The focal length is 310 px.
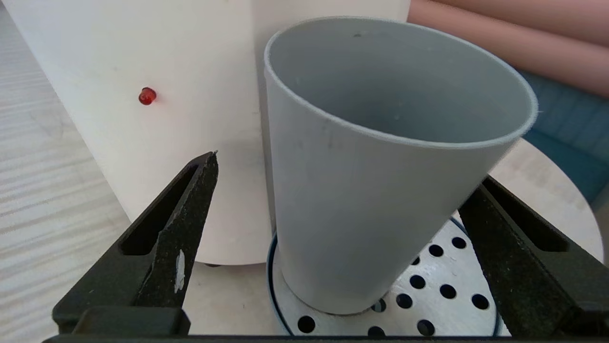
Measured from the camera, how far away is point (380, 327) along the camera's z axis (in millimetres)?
148

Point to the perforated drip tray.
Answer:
(452,295)

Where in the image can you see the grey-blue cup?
(380,190)
